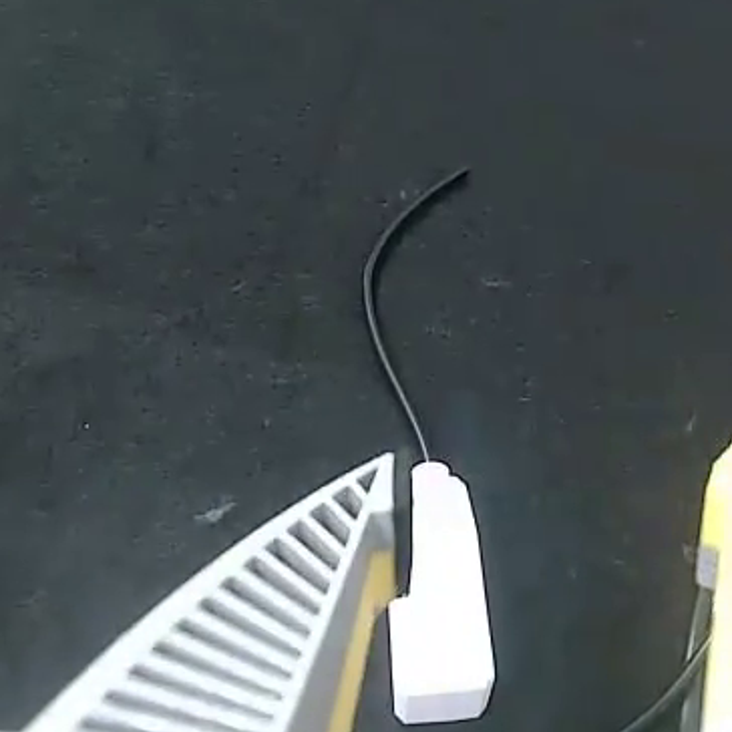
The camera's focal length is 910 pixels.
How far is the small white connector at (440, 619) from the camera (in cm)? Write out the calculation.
Actual span ≈ 5.7 cm
Opposite edges: (432, 461), (446, 720)
Span in pixels = √((446 - 432)² + (720 - 461)²) = 259 px
Depth = focal length × actual span / span in pixels = 910 × 5.7 / 259 = 20.0 cm
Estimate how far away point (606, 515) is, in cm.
23.8
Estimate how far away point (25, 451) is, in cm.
22.5
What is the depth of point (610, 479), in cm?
24.3
